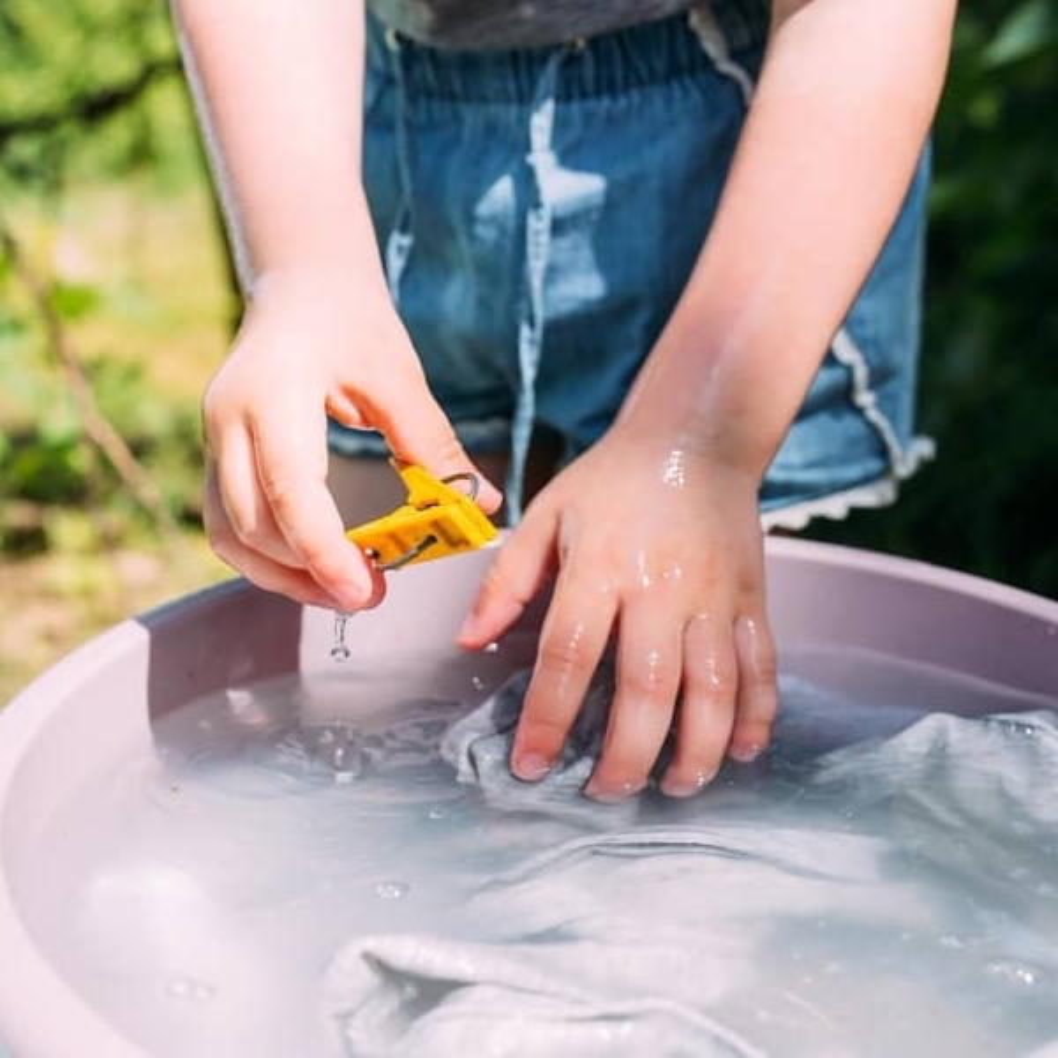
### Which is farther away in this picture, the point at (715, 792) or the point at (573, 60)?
The point at (573, 60).

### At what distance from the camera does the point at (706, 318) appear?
About 1046 millimeters.

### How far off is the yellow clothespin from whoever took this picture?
About 956 millimeters.

